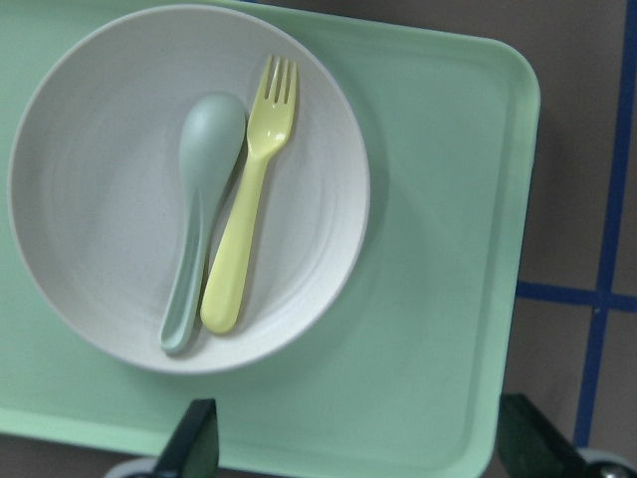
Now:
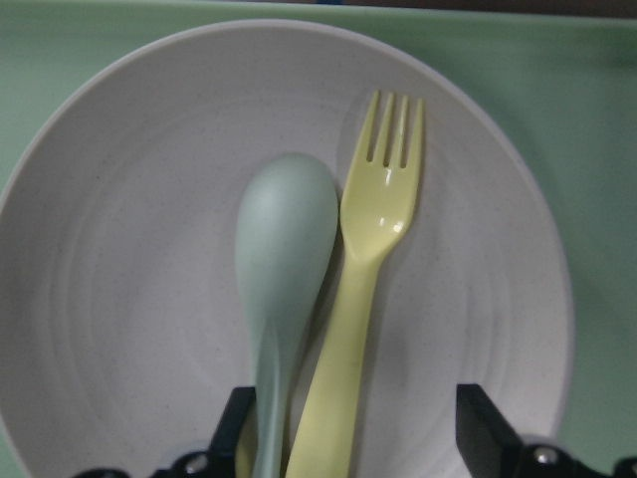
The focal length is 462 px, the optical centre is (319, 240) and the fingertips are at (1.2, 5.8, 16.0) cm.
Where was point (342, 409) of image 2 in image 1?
[241, 250]
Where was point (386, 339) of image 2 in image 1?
[271, 210]
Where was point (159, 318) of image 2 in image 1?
[126, 192]
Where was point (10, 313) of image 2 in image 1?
[27, 181]
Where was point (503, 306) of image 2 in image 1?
[340, 190]
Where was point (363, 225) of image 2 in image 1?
[259, 136]
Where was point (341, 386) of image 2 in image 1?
[241, 235]
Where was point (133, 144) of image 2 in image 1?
[116, 78]
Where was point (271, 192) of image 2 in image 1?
[203, 112]
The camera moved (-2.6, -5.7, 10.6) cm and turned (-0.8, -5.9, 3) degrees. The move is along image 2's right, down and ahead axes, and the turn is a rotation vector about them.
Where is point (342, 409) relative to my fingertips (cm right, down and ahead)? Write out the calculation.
Match in image 1: (241, 250)
Lens distortion: small
Without the rotation = (241, 250) rotated by (0.8, 5.9, -3) degrees = (290, 246)
Disparity in y = 246 - 409 = -163 px
Pixels from centre = 246 - 240 = 6 px
Depth = (focal length * move down - pixels from centre * move ahead) / disparity = (462 * (-5.7) - 6 * 10.6) / (-163) = (-2633.4 - 63.6) / (-163) = -2697 / (-163) = 16.5 cm
Right of the camera = (x - centre x) * depth / focal length = (342 - 319) * 16.5 / 462 = 0.8 cm
Down from the camera = (y - centre y) * depth / focal length = (409 - 240) * 16.5 / 462 = 6.0 cm
Offset = (right, down, depth) - fingertips = (0.8, 6.0, 16.5) - (1.2, 5.8, 16.0) = (-0.4, 0.2, 0.5) cm
If I closed now, would that point be between the fingertips? yes
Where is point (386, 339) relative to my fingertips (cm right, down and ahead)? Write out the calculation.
Match in image 1: (271, 210)
Lens distortion: small
Without the rotation = (271, 210) rotated by (0.8, 5.9, -3) degrees = (317, 205)
Disparity in y = 205 - 339 = -134 px
Pixels from centre = 205 - 240 = -35 px
Depth = (focal length * move down - pixels from centre * move ahead) / disparity = (462 * (-5.7) - (-35) * 10.6) / (-134) = (-2633.4 - (-371)) / (-134) = -2262.4 / (-134) = 16.9 cm
Right of the camera = (x - centre x) * depth / focal length = (386 - 319) * 16.9 / 462 = 2.5 cm
Down from the camera = (y - centre y) * depth / focal length = (339 - 240) * 16.9 / 462 = 3.6 cm
Offset = (right, down, depth) - fingertips = (2.5, 3.6, 16.9) - (1.2, 5.8, 16.0) = (1.3, -2.2, 0.9) cm
If I closed now, would that point be between the fingertips? no
